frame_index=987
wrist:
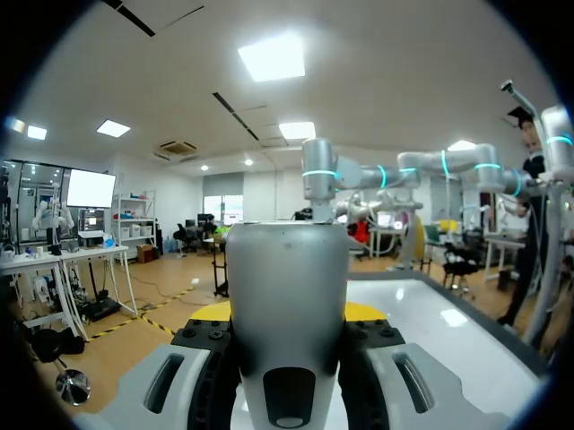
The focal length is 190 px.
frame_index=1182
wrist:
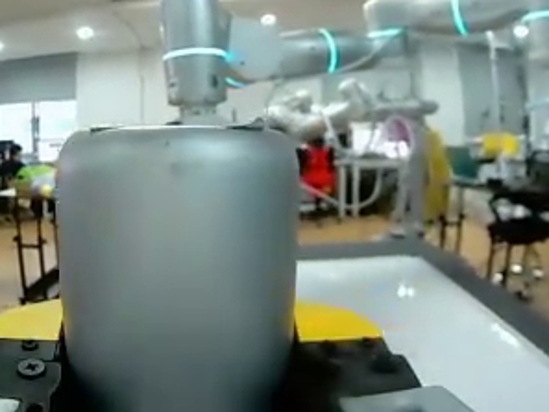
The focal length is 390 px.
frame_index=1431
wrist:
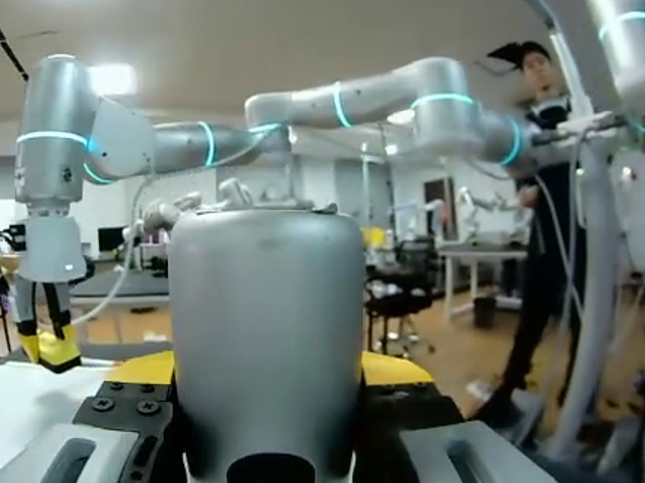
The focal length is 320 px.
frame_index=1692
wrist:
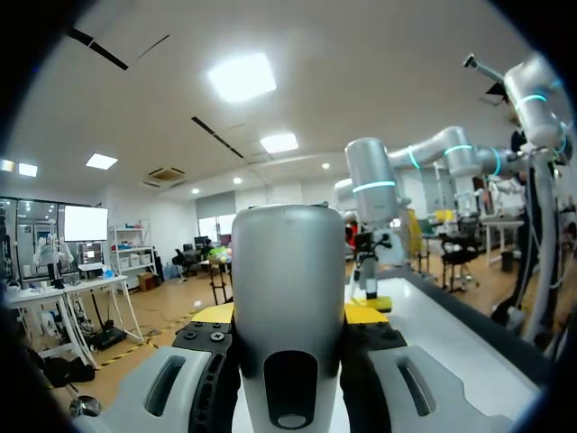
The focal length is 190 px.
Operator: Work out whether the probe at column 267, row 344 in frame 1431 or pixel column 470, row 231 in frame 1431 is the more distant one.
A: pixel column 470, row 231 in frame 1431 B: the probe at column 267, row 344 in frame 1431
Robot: A: pixel column 470, row 231 in frame 1431
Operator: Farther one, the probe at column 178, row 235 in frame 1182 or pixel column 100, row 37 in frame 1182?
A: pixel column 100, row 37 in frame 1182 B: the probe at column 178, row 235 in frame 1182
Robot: A: pixel column 100, row 37 in frame 1182
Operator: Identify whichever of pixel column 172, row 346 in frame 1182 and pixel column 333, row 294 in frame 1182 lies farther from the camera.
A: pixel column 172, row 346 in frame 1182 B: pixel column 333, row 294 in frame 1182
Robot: B: pixel column 333, row 294 in frame 1182
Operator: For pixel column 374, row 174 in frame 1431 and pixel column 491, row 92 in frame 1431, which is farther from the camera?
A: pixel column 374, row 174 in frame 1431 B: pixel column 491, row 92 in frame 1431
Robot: A: pixel column 374, row 174 in frame 1431
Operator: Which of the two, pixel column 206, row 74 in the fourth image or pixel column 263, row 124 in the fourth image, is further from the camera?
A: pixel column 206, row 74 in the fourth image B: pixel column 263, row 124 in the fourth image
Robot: B: pixel column 263, row 124 in the fourth image
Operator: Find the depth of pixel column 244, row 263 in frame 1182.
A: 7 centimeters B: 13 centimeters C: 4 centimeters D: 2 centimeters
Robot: A: 7 centimeters
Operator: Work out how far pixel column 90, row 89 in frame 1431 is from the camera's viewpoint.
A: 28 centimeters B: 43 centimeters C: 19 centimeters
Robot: A: 28 centimeters
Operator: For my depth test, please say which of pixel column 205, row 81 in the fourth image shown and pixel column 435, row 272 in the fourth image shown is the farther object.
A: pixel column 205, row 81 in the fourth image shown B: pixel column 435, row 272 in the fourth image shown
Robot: B: pixel column 435, row 272 in the fourth image shown
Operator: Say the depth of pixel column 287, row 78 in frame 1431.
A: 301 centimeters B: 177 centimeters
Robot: A: 301 centimeters
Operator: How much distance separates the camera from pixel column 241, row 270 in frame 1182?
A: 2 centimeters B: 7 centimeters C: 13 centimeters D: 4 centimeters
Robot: B: 7 centimeters
